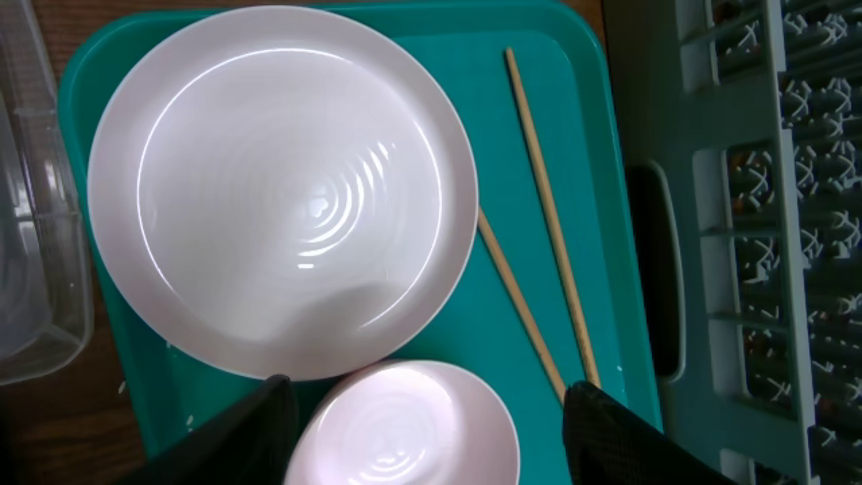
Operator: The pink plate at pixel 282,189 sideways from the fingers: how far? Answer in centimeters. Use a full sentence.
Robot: Compared with the fingertips, the pink plate at pixel 282,189 sits off to the side by 7.9 cm to the left.
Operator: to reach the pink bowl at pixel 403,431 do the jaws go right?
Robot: no
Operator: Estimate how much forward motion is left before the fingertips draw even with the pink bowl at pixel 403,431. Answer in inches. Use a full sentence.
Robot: The forward offset of the pink bowl at pixel 403,431 from the gripper's fingertips along the approach axis is 4.3 in.
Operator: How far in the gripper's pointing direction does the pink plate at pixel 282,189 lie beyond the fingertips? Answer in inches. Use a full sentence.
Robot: The remaining forward travel before the fingers are even with the pink plate at pixel 282,189 is 5.9 in.
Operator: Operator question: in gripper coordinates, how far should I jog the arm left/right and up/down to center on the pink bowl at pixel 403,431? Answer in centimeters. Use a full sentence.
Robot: To line the gripper up with the pink bowl at pixel 403,431 in its own frame, it should move 1.6 cm to the left and 13.8 cm down.
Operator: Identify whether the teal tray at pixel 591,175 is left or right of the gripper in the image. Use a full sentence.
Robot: Aligning the TCP with the teal tray at pixel 591,175 requires a shift to the right.
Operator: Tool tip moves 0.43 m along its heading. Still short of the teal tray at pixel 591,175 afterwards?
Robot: no
